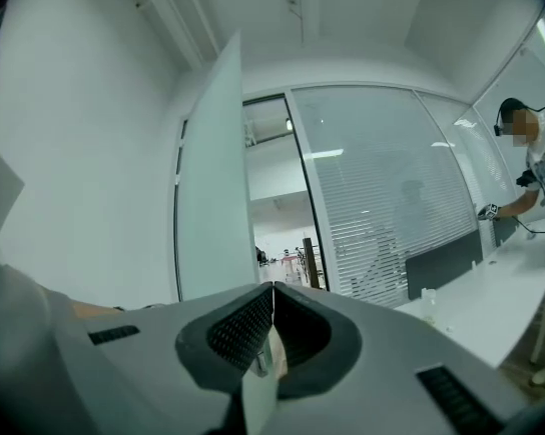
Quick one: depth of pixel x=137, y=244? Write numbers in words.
Eighty-four centimetres
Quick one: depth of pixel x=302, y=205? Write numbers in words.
Three hundred forty-three centimetres
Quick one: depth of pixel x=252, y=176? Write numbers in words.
Two hundred ninety-nine centimetres
